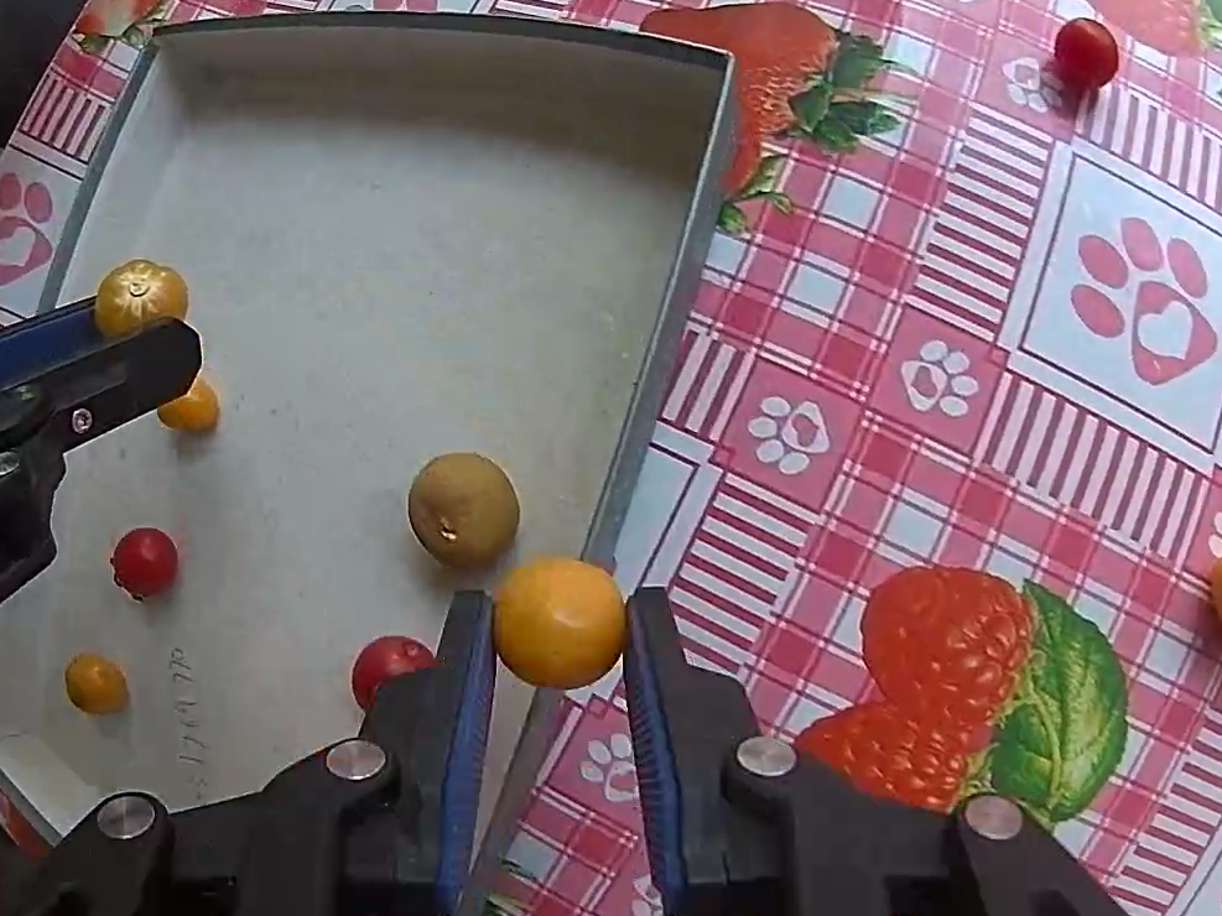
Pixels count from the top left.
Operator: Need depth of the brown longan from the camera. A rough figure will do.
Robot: 7 in.
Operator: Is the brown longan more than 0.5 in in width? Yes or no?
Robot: Yes.
